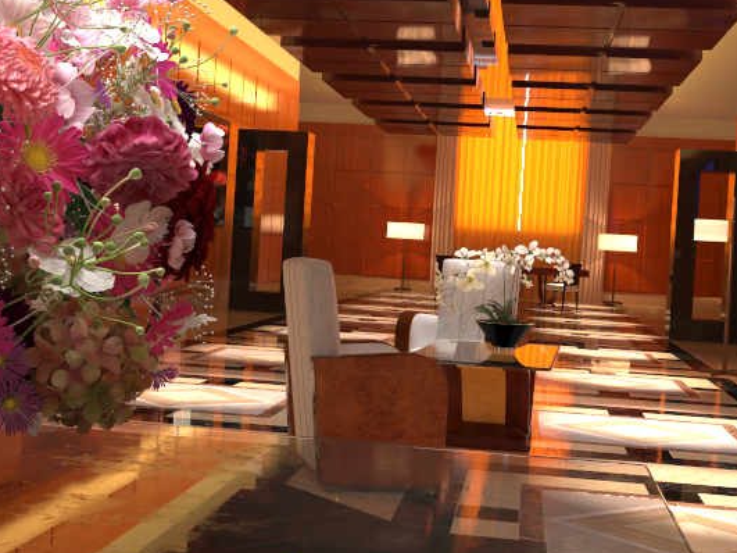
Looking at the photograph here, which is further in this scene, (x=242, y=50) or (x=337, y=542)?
(x=242, y=50)

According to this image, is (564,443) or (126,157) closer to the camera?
(126,157)

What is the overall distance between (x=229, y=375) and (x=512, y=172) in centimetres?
1940

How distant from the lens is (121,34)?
43.6 inches

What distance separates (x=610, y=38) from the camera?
12.8m

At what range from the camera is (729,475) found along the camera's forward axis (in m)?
6.13

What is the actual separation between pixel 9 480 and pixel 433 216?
2660cm

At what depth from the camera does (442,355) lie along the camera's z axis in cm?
634

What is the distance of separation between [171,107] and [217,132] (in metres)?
0.13

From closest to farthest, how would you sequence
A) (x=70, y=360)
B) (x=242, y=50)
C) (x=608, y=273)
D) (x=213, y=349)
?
(x=70, y=360) → (x=213, y=349) → (x=242, y=50) → (x=608, y=273)

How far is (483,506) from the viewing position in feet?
4.82

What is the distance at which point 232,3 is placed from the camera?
39.0ft

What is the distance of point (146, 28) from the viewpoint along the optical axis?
107 centimetres

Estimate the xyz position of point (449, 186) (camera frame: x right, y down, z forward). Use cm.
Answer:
(182, -203, 2787)

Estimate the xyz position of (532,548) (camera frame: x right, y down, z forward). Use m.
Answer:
(0.17, 0.28, 1.28)

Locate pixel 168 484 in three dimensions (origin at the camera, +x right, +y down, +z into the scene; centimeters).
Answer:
(-24, 25, 148)

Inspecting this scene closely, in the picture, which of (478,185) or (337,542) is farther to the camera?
(478,185)

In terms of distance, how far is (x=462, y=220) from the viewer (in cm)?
2791

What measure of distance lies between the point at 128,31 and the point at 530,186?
2693 cm

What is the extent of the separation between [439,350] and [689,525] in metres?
1.98

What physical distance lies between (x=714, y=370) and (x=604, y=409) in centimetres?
350

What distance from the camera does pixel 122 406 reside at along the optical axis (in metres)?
1.07

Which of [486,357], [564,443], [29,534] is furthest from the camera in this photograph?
[564,443]
